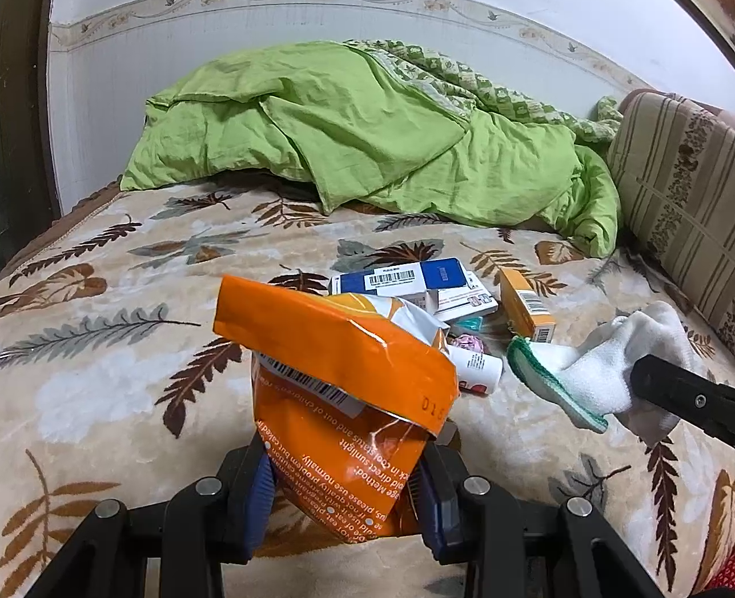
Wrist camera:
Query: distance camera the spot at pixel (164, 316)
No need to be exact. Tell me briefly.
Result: I'd estimate 28 cm.
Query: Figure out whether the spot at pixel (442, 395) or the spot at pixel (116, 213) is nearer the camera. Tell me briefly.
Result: Closer: the spot at pixel (442, 395)
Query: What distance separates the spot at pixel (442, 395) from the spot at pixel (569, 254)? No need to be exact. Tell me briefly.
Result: About 66 cm apart.
